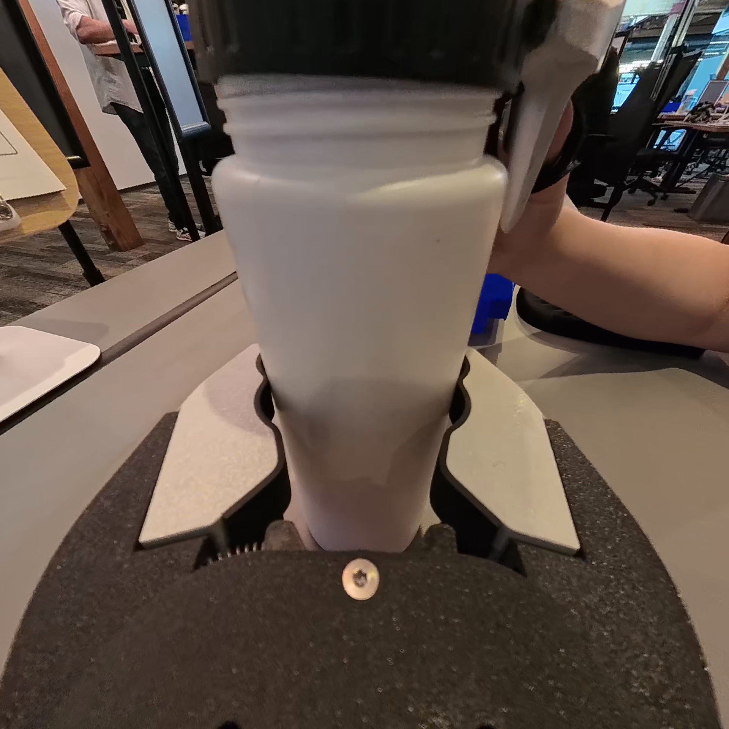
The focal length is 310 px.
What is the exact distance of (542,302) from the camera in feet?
1.173

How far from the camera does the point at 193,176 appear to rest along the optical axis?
82.4 cm

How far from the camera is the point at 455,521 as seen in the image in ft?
0.232

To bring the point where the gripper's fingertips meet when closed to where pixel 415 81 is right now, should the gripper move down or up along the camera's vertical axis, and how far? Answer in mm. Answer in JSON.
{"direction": "up", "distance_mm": 35}

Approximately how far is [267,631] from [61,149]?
102.2 centimetres

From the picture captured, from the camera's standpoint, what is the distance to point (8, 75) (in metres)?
0.558

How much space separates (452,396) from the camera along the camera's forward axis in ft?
0.340

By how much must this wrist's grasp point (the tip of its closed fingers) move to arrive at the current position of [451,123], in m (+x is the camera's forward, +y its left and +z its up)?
(-0.093, -0.016, 0.033)

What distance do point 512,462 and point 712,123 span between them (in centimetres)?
481.6

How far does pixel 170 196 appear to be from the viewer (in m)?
2.418

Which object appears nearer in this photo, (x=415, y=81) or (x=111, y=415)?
(x=415, y=81)

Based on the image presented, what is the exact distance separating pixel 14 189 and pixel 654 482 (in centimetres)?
50.2

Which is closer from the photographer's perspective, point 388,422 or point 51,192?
point 388,422

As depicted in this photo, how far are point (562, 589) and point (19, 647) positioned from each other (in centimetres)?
8.4

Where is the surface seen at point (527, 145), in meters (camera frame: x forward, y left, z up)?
(0.092, -0.049, 0.066)

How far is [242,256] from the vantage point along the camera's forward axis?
69 millimetres

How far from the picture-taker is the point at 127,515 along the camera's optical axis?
2.41 inches

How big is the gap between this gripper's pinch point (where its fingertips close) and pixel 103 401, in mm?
257

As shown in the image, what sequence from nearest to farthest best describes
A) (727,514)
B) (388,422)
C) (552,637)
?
1. (552,637)
2. (388,422)
3. (727,514)

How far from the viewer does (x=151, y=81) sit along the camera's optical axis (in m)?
1.820

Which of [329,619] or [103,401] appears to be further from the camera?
[103,401]

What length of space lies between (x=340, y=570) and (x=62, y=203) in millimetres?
362

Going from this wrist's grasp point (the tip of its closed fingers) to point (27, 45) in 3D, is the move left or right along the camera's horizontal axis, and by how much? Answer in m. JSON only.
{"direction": "left", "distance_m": 0.640}

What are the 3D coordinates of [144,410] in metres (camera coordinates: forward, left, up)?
(0.256, 0.184, -0.038)

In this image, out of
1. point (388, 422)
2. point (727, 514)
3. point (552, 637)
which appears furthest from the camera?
point (727, 514)

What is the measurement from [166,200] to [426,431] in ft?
10.467

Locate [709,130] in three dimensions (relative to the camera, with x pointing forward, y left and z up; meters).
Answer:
(2.828, -3.193, 2.161)
